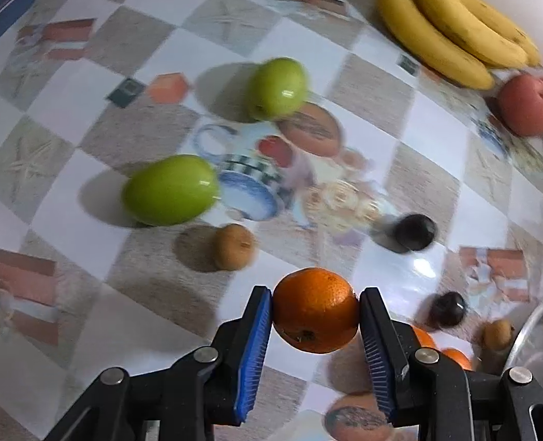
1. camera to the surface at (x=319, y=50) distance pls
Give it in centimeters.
24 cm from the camera.
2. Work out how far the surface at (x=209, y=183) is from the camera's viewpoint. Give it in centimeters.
It's about 16 cm away.
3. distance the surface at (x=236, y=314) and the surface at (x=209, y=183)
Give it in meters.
About 0.07 m, straight-line.
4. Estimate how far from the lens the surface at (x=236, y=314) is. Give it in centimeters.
The surface at (x=236, y=314) sits about 18 cm away.
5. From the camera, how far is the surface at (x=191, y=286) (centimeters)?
About 18 cm from the camera.
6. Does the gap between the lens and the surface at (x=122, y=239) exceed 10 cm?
yes
